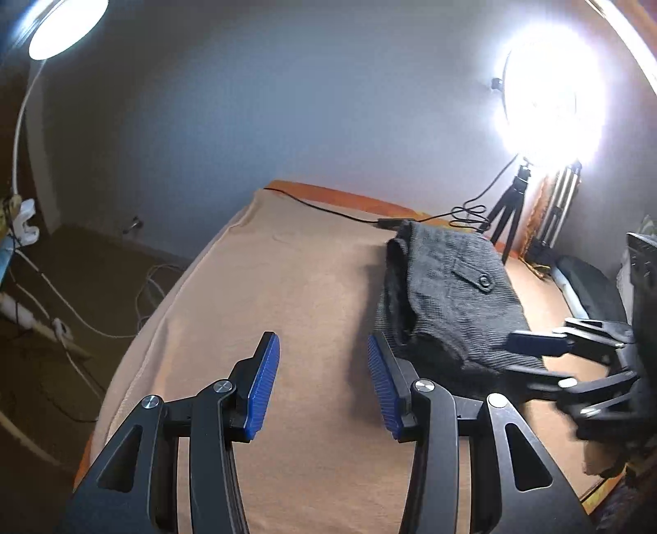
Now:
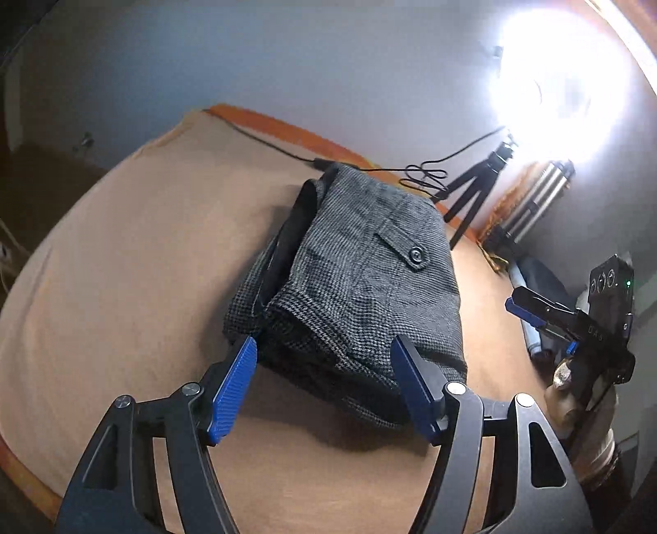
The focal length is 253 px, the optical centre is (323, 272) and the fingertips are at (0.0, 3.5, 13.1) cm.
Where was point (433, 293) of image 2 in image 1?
[503, 306]
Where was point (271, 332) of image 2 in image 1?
[420, 352]
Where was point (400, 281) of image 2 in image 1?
[479, 303]
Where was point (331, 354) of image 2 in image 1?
[458, 359]
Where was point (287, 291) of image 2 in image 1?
[422, 321]
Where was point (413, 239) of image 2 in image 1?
[479, 269]
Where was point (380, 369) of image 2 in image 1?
[489, 364]
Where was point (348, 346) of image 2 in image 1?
[467, 352]
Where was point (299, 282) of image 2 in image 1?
[423, 315]
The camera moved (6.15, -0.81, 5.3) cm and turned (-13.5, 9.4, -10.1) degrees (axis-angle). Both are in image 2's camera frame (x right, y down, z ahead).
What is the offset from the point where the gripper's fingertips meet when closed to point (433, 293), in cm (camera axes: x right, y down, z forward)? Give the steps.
In image 1: (503, 306)
Lens distortion: too large to triangulate
Depth by eye: about 23.9 cm
Right of the camera: about 11.1 cm
Down from the camera: about 2.1 cm
From the fingertips = (right, down, depth) - fingertips = (11.1, 2.1, 23.9) - (0.0, 3.5, 13.1) = (11.1, -1.4, 10.8) cm
Would closing now pinch that exact spot? no
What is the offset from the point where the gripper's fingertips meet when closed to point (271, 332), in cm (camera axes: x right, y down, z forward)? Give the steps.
In image 1: (420, 352)
Lens distortion: too large to triangulate
Depth by eye: about 15.1 cm
Right of the camera: about -3.2 cm
Down from the camera: about 3.7 cm
From the fingertips = (right, down, depth) - fingertips = (-3.2, 3.7, 15.1) - (0.0, 3.5, 13.1) = (-3.2, 0.2, 2.0) cm
Would closing now pinch that exact spot? no
